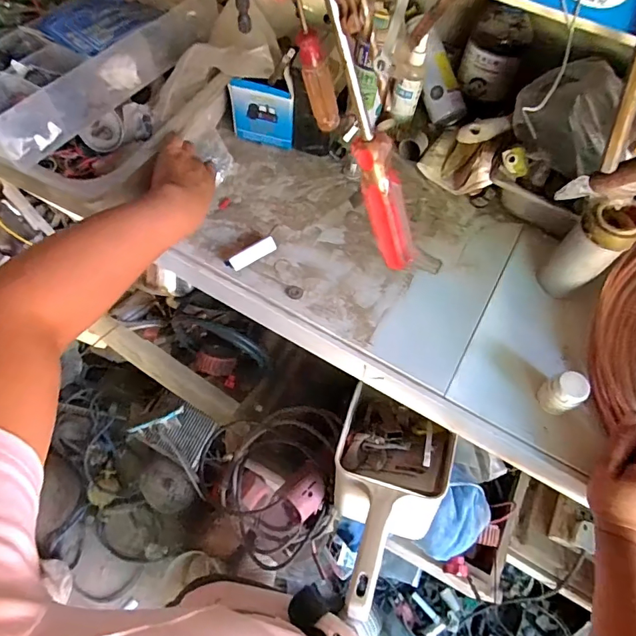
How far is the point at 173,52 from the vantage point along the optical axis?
0.541 meters

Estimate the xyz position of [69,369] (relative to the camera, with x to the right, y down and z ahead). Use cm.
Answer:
(-76.8, 16.0, 139.8)

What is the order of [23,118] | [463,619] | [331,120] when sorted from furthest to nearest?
[463,619] > [23,118] > [331,120]

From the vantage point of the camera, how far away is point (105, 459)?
4.324ft

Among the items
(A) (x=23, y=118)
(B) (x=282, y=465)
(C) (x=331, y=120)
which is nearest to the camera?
(C) (x=331, y=120)

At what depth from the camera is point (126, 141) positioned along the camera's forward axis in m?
0.531

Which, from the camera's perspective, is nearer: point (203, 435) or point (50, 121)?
point (50, 121)

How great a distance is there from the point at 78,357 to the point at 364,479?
1.167 metres

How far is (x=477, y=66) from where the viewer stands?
24.93 inches

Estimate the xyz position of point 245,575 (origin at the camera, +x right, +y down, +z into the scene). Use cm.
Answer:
(-19.0, 67.0, 117.9)

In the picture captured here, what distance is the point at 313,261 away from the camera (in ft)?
1.854

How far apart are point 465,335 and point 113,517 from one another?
119.6cm

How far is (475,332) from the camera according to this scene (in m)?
0.528

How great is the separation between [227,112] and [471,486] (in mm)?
650

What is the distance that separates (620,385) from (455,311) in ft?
0.625

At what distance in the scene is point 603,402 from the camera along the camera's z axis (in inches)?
19.16

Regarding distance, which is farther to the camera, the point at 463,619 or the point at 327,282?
the point at 463,619

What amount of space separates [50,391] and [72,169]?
0.364 metres

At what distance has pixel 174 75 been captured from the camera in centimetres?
52.4

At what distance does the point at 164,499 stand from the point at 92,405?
43.2 cm

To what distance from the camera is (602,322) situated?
0.508 m

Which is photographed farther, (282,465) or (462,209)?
(282,465)

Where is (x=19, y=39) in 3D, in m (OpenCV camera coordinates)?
(-0.326, -0.304, 0.495)
